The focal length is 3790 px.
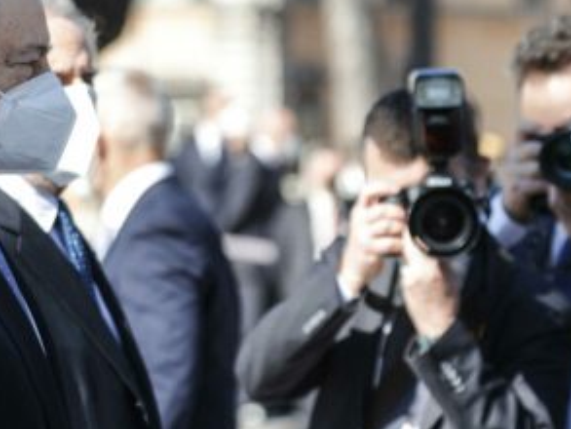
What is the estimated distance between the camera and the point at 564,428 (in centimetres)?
866

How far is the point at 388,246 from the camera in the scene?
27.0 ft

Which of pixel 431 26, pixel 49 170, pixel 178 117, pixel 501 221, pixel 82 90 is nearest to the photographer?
pixel 49 170

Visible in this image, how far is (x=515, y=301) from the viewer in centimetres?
832

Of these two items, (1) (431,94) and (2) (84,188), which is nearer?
(1) (431,94)

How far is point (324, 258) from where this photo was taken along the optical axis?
8.67m

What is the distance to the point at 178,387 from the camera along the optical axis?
9567 millimetres

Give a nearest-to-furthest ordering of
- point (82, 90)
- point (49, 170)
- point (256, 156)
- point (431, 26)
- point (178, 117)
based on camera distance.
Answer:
point (49, 170) < point (82, 90) < point (256, 156) < point (431, 26) < point (178, 117)

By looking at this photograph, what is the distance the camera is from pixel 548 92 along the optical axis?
9448 mm

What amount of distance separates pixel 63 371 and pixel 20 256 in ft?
0.92

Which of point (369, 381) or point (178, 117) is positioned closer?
point (369, 381)

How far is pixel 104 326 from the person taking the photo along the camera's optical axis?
788cm

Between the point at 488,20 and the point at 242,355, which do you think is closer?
the point at 242,355

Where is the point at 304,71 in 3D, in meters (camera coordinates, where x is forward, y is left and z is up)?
(70.16, -0.36, 2.65)

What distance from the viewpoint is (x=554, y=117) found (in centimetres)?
937

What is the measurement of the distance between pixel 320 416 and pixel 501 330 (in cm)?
47

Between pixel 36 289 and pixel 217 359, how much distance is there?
6.95ft

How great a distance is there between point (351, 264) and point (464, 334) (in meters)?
0.52

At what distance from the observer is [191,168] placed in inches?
1110

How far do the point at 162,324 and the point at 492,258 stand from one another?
1.65 m

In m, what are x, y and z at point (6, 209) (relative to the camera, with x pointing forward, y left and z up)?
(8.00, 0.59, 0.01)

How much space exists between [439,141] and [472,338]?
52 centimetres

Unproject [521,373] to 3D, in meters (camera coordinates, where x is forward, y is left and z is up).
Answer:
(8.25, -0.51, -0.35)
